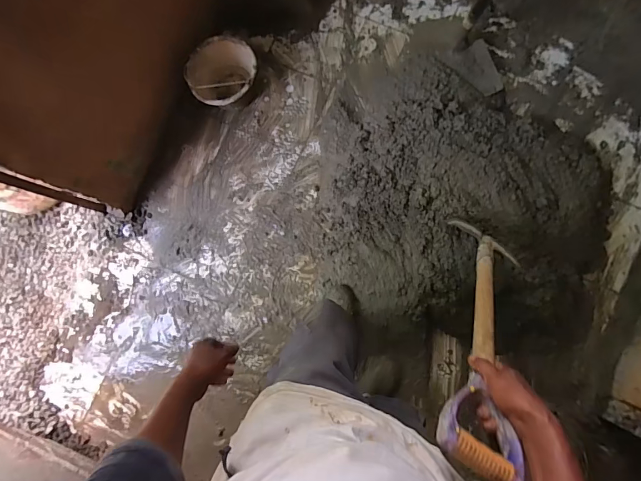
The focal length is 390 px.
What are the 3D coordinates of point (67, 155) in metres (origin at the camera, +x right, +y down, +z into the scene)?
(-0.727, -0.244, 1.128)

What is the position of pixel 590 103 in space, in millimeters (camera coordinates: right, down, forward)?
(937, -476, 1363)

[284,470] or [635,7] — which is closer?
[284,470]

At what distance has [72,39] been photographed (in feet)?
3.39

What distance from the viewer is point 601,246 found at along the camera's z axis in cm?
129.3

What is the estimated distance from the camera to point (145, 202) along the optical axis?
4.792ft

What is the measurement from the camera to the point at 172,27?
4.260ft

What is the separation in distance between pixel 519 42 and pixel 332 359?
4.524 feet

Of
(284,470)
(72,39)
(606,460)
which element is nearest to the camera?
(284,470)

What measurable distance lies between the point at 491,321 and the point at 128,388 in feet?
4.22

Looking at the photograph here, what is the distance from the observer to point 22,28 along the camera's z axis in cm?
90.3

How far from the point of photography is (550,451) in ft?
1.53

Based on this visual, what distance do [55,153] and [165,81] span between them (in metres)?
0.43

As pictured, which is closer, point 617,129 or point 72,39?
point 72,39

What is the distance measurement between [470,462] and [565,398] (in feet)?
3.17

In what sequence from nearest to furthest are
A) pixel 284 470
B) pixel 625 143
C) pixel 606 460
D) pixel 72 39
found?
pixel 284 470
pixel 72 39
pixel 606 460
pixel 625 143

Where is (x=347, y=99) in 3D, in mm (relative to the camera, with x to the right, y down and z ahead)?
(99, -518, 1442)

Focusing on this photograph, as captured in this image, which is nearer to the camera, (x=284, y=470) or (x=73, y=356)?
(x=284, y=470)

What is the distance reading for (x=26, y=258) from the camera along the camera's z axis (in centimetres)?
146.0

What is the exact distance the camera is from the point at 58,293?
1.46m

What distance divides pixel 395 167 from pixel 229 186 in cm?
61.0

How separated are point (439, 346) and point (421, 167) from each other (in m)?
0.61

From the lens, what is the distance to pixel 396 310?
128.9cm
